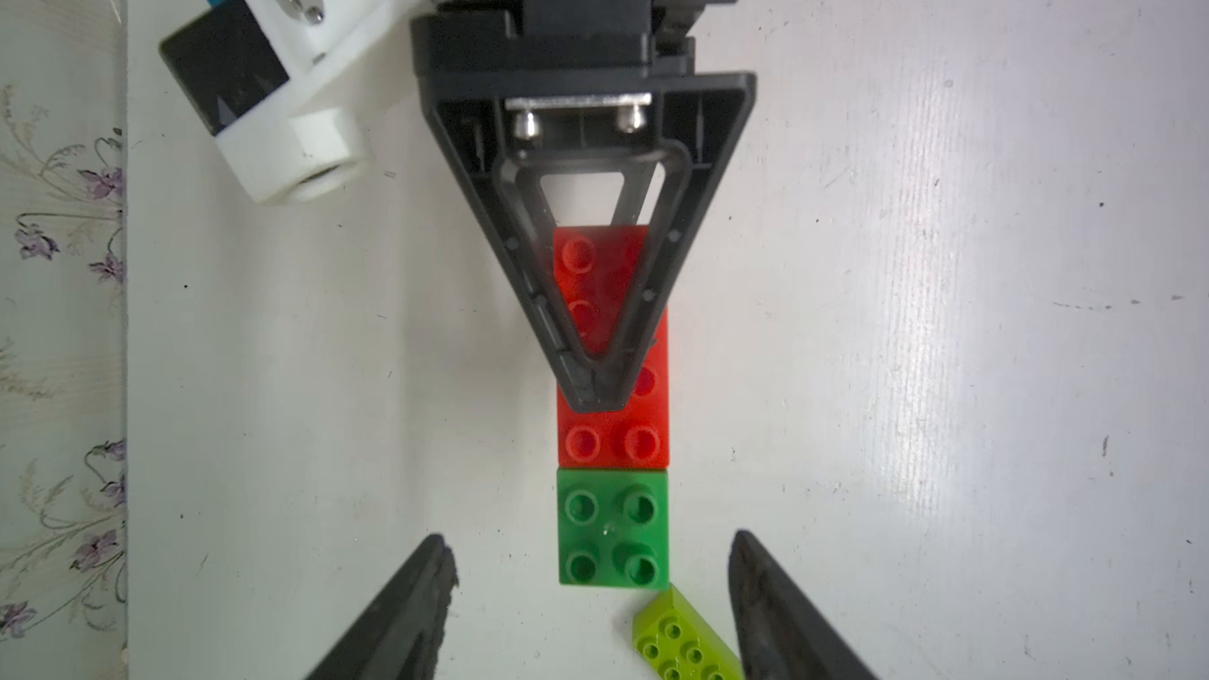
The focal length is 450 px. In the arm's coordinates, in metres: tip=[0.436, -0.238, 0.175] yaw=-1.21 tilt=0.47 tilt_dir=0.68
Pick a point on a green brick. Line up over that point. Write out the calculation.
Green brick: pixel (615, 538)
Where the gripper would land: (610, 493)
Gap right in the image: about 0.001 m
Gap up in the image: about -0.011 m
Image right, in the arm's axes = (cos(yaw), sin(yaw)) = (cos(-1.21), sin(-1.21)) = (0.353, -0.936)
Image up, in the arm's axes = (-sin(yaw), cos(yaw)) = (0.936, 0.353)
Move = gap right * image right + gap up * image up = 0.001 * (0.353, -0.936) + (-0.011) * (0.936, 0.353) = (-0.010, -0.005) m
New position = tip + move = (0.436, -0.238) + (-0.010, -0.005) = (0.426, -0.243) m
Distance to move = sqrt((-0.010)^2 + (-0.005)^2) = 0.011 m
Lined up before moving (within 0.02 m)? 0.011 < 0.02, so yes
